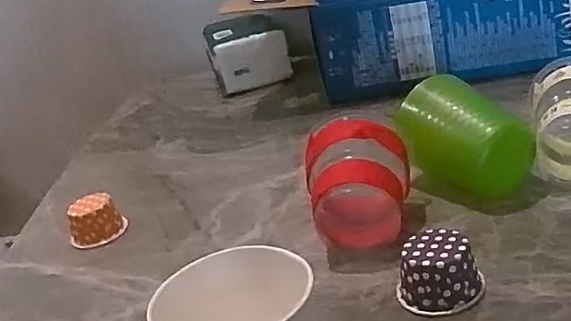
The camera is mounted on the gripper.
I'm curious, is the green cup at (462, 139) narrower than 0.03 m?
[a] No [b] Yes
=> a
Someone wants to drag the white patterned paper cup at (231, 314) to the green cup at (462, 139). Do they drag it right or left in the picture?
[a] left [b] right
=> b
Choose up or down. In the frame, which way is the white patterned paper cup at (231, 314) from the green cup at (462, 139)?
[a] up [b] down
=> b
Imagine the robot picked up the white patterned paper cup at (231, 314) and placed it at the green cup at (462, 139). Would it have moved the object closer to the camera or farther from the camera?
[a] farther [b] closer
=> a
